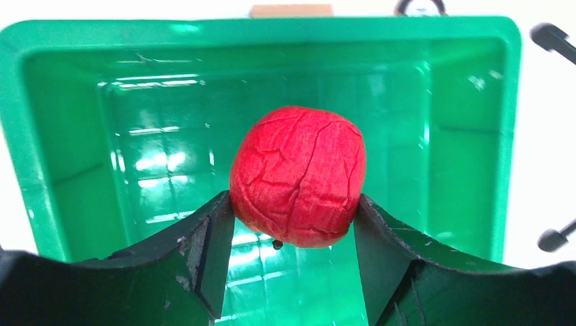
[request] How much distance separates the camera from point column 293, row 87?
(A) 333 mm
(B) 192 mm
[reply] (B) 192 mm
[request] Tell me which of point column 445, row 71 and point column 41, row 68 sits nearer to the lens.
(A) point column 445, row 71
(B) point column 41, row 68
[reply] (B) point column 41, row 68
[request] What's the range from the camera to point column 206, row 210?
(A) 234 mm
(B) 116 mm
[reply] (B) 116 mm
